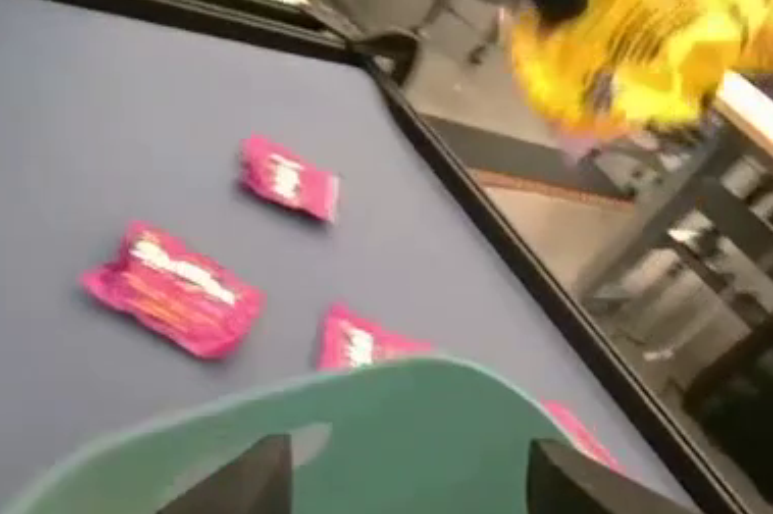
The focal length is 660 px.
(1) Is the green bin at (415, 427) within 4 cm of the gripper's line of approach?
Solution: No
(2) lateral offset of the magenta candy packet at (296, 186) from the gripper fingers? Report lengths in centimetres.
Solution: Left: 5.3 cm
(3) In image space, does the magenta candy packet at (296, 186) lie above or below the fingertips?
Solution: Above
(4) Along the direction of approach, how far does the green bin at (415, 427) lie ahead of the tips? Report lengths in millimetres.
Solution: 111 mm
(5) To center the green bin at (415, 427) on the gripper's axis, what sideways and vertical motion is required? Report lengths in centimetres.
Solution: Right: 1.0 cm, then down: 5.3 cm
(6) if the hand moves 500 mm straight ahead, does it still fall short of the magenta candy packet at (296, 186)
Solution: No
